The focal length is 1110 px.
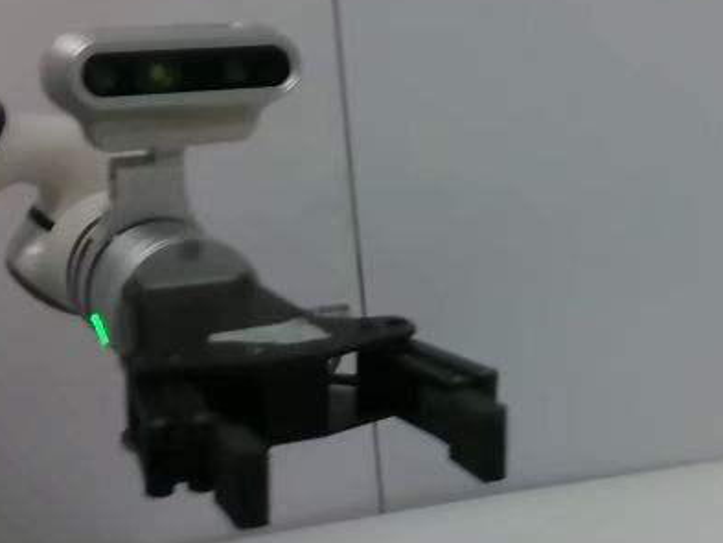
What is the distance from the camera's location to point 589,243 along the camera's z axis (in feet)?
2.859

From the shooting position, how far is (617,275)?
88.3 cm

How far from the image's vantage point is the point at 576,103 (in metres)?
0.843

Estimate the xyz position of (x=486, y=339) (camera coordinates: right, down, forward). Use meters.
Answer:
(0.097, 0.053, 0.873)

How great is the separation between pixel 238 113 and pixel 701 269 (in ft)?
1.780

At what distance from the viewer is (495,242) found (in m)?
0.856

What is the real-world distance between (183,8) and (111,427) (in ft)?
1.023

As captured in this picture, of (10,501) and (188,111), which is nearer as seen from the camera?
(188,111)

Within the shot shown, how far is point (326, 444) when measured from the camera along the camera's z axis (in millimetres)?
874

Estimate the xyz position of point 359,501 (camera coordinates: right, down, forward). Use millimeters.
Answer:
(-2, 181, 890)

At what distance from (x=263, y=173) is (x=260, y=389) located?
17.23 inches

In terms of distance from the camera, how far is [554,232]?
2.833 feet

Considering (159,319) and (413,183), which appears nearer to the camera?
(159,319)

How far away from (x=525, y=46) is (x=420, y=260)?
178 mm

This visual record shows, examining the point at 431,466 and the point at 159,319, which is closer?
the point at 159,319

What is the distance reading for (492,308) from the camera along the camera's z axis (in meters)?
0.868

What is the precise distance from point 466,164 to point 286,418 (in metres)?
0.473

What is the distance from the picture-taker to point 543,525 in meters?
0.853

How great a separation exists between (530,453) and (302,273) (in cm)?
24.1

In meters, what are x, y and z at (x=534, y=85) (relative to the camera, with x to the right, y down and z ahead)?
(0.130, -0.140, 0.833)

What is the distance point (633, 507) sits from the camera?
33.96 inches
